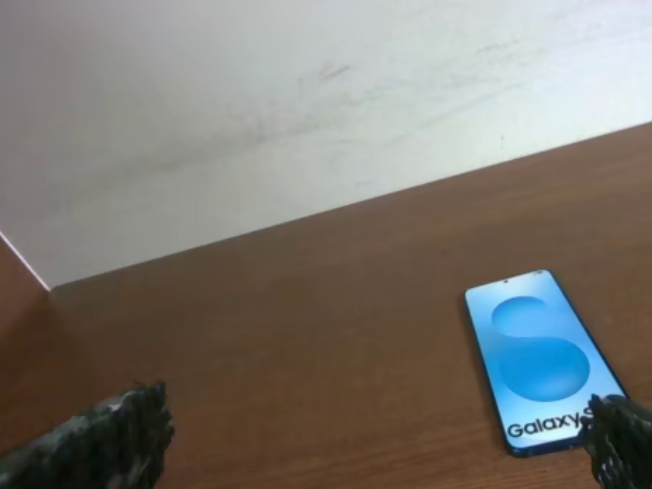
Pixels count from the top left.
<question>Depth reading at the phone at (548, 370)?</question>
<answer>Roughly 11.6 inches.</answer>
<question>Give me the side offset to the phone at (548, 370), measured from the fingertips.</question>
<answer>4.2 inches to the right.</answer>
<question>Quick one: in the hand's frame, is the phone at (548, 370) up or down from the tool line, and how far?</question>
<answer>4.9 inches down.</answer>
